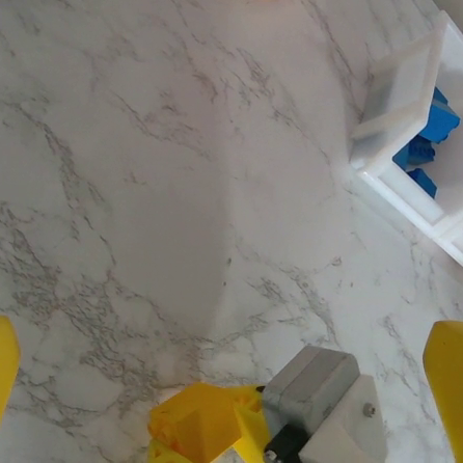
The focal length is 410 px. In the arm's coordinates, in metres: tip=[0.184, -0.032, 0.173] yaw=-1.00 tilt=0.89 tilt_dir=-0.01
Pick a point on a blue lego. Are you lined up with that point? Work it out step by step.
Blue lego: pixel (417, 174)
Where the gripper would land if lowered vertically: (56, 308)
Error right in the image ~ 0.322 m
Error up in the image ~ 0.125 m
Image right, in the arm's axes = (cos(yaw), sin(yaw)) = (cos(-1.00), sin(-1.00)) = (0.540, -0.841)
Image up, in the arm's axes = (-sin(yaw), cos(yaw)) = (0.841, 0.540)
Move = error right * image right + error up * image up = 0.322 * (0.540, -0.841) + 0.125 * (0.841, 0.540) = (0.279, -0.203) m
New position = tip + move = (0.184, -0.032) + (0.279, -0.203) = (0.463, -0.235) m
Distance to move = sqrt(0.279**2 + (-0.203)**2) = 0.345 m
Lined up (within 0.02 m)? 0.345 >= 0.02, so no
